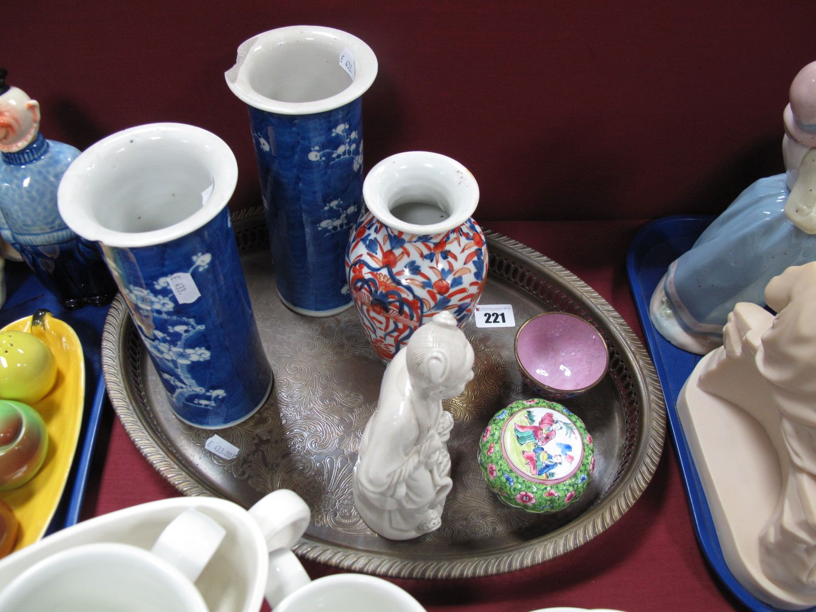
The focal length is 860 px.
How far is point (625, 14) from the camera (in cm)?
75.1
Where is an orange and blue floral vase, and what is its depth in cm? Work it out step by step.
Location: (414, 247)
Edge pixels: (390, 360), (434, 154)
Size in the image = √((434 − 390)² + (360 − 154)²) = 211 px
True size ≈ 16.7 cm
Distance from the camera = focal length × true size / size in the image = 860 × 16.7 / 211 = 68.1 cm
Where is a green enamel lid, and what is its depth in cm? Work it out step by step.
Location: (537, 455)
Edge pixels: (488, 424), (585, 488)
Size in the image = √((585 − 488)² + (488 − 424)²) = 116 px
True size ≈ 9.2 cm
Distance from the camera = focal length × true size / size in the image = 860 × 9.2 / 116 = 68.2 cm
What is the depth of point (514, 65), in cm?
78.8
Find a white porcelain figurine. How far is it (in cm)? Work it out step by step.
Location: (413, 434)
Edge pixels: (387, 537), (444, 312)
Size in the image = √((444 − 387)² + (537 − 312)²) = 232 px
True size ≈ 15.7 cm
Distance from the camera = focal length × true size / size in the image = 860 × 15.7 / 232 = 58.2 cm
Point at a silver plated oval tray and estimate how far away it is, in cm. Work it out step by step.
Location: (347, 403)
Edge pixels: (114, 407), (661, 436)
Size in the image = √((661 − 114)² + (436 − 407)²) = 548 px
True size ≈ 47.4 cm
Distance from the camera = focal length × true size / size in the image = 860 × 47.4 / 548 = 74.4 cm
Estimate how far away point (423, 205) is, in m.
0.72
